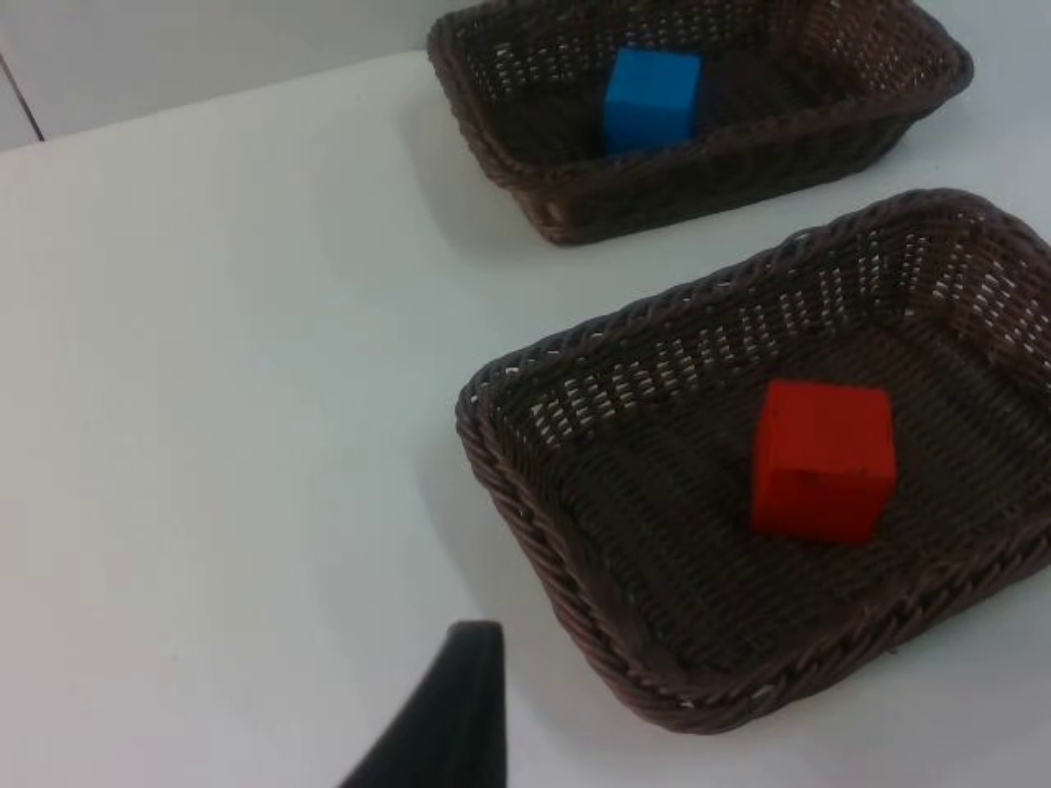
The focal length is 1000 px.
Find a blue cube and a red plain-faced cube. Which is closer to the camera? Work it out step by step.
Blue cube: pixel (651, 94), depth ≈ 58.0 cm
Red plain-faced cube: pixel (823, 463), depth ≈ 41.4 cm
Compare the depths: 41.4 < 58.0
Answer: red plain-faced cube
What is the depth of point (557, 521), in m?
0.433
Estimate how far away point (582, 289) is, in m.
0.578
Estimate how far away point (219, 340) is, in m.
0.568
